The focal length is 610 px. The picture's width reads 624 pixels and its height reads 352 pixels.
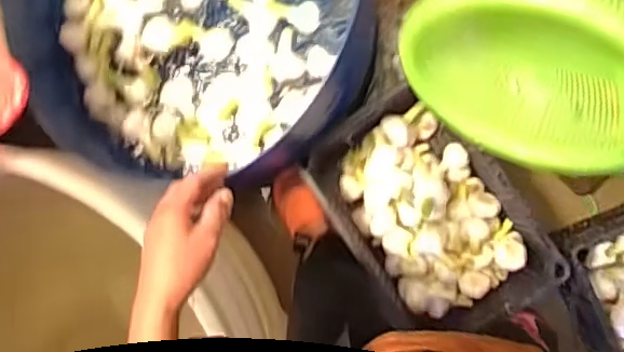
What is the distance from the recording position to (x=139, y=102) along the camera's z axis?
1.064 meters

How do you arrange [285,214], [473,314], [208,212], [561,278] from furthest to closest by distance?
[285,214], [473,314], [561,278], [208,212]

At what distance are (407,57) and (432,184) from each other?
2.086 feet

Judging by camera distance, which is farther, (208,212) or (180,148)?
(180,148)

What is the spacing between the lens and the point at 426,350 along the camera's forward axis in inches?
20.81

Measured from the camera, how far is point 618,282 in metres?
1.038

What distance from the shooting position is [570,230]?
1200mm

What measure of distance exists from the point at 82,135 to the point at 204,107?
0.235m

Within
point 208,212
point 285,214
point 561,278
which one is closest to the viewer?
point 208,212

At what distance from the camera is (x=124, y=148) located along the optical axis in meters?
1.068

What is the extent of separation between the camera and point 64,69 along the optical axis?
110.4 cm

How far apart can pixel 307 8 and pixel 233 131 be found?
9.41 inches

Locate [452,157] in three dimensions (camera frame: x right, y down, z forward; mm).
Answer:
(266, -36, 1154)

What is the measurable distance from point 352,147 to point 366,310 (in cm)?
39.0

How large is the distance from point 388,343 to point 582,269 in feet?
1.965

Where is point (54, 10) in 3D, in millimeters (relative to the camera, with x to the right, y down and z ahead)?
(-452, -291, 1074)

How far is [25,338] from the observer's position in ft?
3.953

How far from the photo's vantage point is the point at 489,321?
109.5 cm

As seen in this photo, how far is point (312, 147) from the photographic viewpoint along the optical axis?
3.469 ft

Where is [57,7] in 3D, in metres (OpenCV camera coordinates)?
(-0.447, -0.297, 1.076)

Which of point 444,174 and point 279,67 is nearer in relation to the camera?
point 279,67

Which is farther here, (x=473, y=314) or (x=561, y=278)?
(x=473, y=314)

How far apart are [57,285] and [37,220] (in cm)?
13.6
